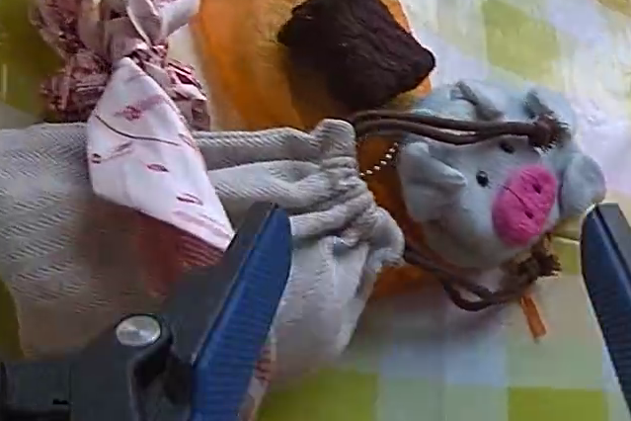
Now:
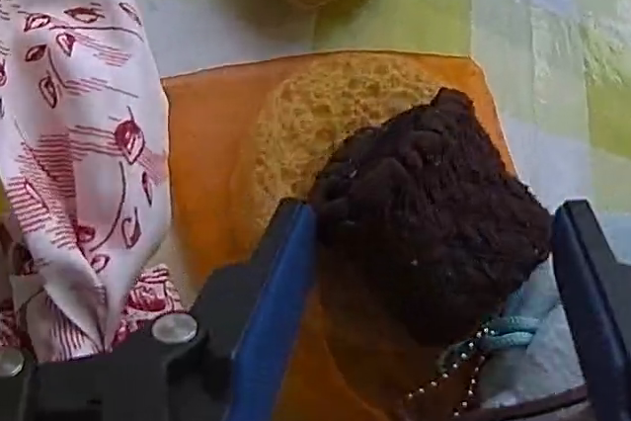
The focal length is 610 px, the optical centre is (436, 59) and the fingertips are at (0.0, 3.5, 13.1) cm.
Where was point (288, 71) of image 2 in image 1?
out of view
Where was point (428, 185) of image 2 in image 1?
[351, 7]
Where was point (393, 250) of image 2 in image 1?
[329, 36]
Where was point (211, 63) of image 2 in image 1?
out of view
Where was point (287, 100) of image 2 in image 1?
out of view
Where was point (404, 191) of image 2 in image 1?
[337, 5]
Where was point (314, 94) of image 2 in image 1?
out of view
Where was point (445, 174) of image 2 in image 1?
[361, 5]
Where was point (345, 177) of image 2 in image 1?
[303, 3]
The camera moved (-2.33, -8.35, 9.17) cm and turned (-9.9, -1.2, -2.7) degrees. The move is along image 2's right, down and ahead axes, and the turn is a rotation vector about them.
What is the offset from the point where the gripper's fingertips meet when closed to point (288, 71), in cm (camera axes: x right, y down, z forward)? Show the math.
Same point in image 1: out of view, so can't triangulate
Depth ≈ 15.5 cm
Right of the camera = (x − centre x) × depth ÷ focal length = (288 − 436) × 15.5 ÷ 610 = -3.8 cm
Down from the camera = (y − centre y) × depth ÷ focal length = (71 − 59) × 15.5 ÷ 610 = 0.3 cm
Offset = (right, down, depth) − fingertips = (-3.8, 0.3, 15.5) − (0.0, 3.5, 13.1) = (-3.8, -3.2, 2.4) cm
Between the fingers? no
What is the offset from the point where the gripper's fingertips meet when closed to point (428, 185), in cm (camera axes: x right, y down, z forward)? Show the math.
Same point in image 1: (351, 7)
Lens distortion: small
Corrected for the turn = (351, 7) rotated by (9.9, 1.2, 2.7) degrees = (367, -105)
Disparity in y = -105 − 185 = -290 px
Pixels from centre = -105 − 59 = -164 px
Depth = (focal length × move down − pixels from centre × move ahead) ÷ disparity = (610 × (-8.35) − (-164) × 9.17) ÷ (-290) = (-5093.5 − (-1503.88)) ÷ (-290) = -3589.62 ÷ (-290) = 12.4 cm
Right of the camera = (x − centre x) × depth ÷ focal length = (428 − 436) × 12.4 ÷ 610 = -0.2 cm
Down from the camera = (y − centre y) × depth ÷ focal length = (185 − 59) × 12.4 ÷ 610 = 2.6 cm
Offset = (right, down, depth) − fingertips = (-0.2, 2.6, 12.4) − (0.0, 3.5, 13.1) = (-0.2, -0.9, -0.7) cm
Between the fingers? maybe
